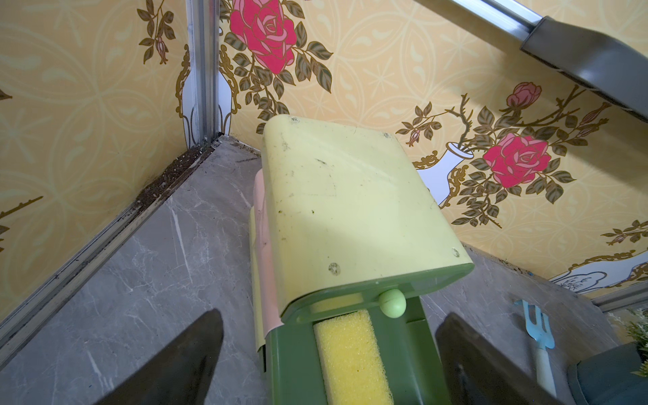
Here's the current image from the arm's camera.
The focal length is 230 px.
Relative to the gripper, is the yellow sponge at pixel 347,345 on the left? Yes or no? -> no
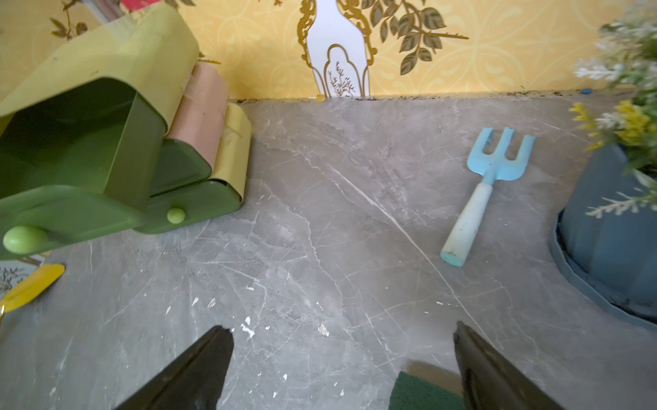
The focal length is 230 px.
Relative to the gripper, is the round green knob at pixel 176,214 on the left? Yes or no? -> yes
